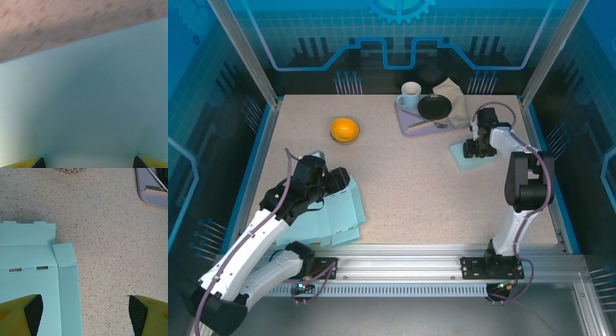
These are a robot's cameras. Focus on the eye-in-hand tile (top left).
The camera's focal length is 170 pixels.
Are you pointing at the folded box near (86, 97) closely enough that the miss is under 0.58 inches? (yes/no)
no
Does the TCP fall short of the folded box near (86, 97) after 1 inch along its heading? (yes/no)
no
